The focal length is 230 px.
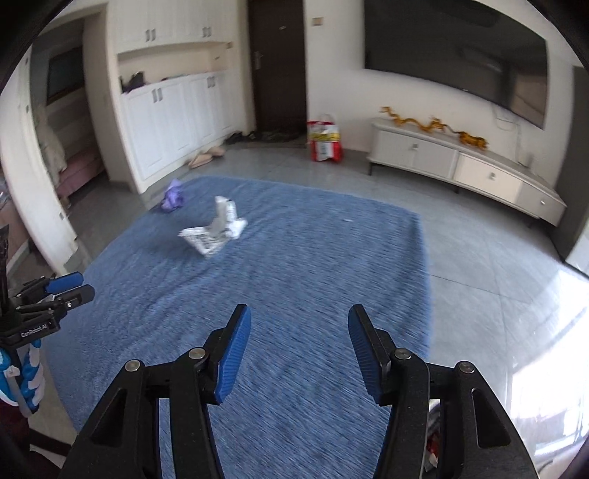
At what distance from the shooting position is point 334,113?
5.330 ft

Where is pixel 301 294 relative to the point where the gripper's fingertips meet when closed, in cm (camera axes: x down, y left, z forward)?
(1.8, -0.1, 15.1)

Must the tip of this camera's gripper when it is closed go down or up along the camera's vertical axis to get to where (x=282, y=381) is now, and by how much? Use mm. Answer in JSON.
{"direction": "down", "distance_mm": 94}

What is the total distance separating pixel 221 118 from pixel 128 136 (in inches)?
47.72

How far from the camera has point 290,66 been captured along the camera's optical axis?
191.9 centimetres

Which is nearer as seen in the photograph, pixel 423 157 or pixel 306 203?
pixel 306 203

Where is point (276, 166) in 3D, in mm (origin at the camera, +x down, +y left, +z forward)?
(-679, 191, 1743)

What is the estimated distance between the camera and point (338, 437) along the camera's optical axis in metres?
0.155

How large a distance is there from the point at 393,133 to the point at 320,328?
58.66 inches

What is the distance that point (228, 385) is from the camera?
67mm

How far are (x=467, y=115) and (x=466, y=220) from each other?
0.829 metres

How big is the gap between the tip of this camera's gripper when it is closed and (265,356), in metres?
0.126

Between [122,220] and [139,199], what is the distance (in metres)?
0.323

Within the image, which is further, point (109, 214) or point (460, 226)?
point (109, 214)

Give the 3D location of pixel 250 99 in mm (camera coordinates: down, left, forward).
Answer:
(-1872, 616, 2310)

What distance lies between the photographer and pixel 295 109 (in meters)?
2.266

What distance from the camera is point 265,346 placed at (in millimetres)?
230

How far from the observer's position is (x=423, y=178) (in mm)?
1562

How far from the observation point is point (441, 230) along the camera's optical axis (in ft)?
3.573

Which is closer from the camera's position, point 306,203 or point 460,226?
point 306,203

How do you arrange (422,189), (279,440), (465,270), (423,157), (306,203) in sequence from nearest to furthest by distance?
(279,440) < (306,203) < (465,270) < (423,157) < (422,189)

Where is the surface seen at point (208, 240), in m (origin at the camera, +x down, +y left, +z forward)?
(-0.016, 0.133, 0.315)

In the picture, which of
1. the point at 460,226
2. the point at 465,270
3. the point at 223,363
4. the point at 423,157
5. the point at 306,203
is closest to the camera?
the point at 223,363

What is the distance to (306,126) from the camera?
232.7 cm

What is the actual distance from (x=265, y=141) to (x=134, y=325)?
2.397 metres

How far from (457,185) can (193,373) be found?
177.6 centimetres

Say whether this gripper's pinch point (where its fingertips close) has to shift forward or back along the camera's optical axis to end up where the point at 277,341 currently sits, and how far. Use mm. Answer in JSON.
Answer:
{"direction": "forward", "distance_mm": 106}
